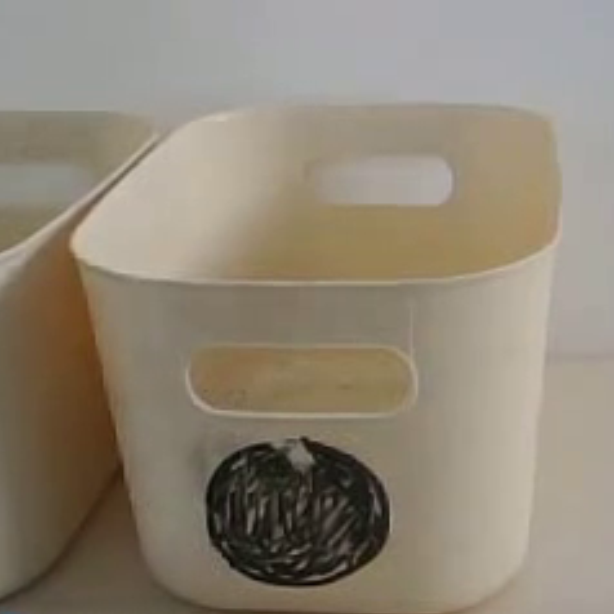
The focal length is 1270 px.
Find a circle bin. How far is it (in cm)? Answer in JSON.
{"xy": [279, 346], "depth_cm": 42.7}
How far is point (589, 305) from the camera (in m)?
0.684
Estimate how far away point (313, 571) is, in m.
0.475
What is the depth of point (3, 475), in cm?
48.3
